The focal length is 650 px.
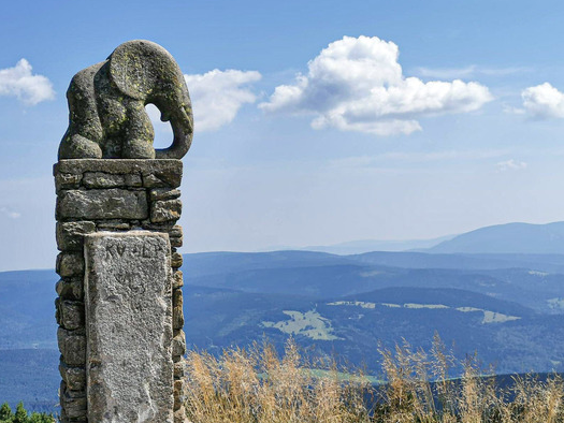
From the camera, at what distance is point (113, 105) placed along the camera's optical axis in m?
5.54

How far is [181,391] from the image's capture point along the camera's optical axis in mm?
5463

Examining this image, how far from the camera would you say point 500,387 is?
29.5 ft

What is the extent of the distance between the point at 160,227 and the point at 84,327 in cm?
99

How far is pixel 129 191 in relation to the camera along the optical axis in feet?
17.3

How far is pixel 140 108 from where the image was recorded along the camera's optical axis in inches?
222

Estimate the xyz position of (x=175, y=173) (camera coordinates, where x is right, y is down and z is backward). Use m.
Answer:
(-0.88, -0.32, -5.41)

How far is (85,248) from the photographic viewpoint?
4979 millimetres

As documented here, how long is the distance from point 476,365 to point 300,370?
7.17 feet

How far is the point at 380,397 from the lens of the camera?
8.18 meters

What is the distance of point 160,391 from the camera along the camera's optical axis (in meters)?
4.97

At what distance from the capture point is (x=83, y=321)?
16.8 ft

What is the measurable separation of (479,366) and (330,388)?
1844 mm

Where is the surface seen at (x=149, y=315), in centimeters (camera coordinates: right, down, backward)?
(-101, 79, -496)

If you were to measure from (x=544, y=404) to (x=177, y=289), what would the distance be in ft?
15.0

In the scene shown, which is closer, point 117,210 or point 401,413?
point 117,210

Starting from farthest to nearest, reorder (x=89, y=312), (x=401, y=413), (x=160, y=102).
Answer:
(x=401, y=413) → (x=160, y=102) → (x=89, y=312)

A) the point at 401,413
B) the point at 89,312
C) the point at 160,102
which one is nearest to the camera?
the point at 89,312

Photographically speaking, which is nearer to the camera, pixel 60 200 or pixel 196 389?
pixel 60 200

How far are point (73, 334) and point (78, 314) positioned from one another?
167mm

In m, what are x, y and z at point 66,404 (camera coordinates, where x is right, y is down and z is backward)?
(-1.69, 1.51, -5.11)

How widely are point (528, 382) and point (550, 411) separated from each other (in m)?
0.48

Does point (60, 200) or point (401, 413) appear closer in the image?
point (60, 200)
